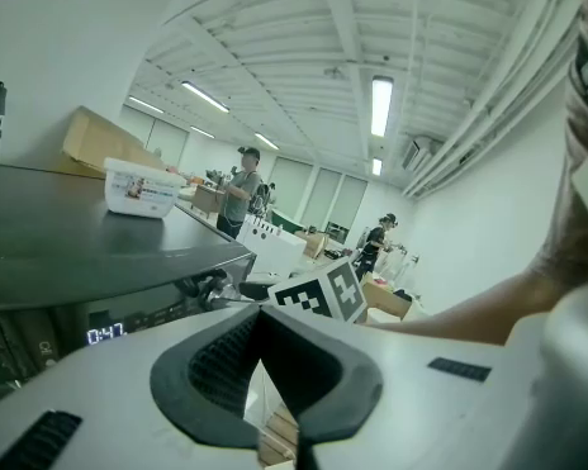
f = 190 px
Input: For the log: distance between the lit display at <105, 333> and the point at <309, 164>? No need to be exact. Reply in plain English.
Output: 5.0m or so.
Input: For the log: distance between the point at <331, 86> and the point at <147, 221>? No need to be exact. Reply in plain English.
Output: 2.9m or so.
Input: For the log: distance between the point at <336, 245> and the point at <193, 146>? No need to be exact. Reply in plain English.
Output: 4.9m or so.
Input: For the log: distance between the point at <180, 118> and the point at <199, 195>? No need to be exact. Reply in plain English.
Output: 2.1m or so.
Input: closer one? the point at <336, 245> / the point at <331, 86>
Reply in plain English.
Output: The point at <331, 86>, I think.
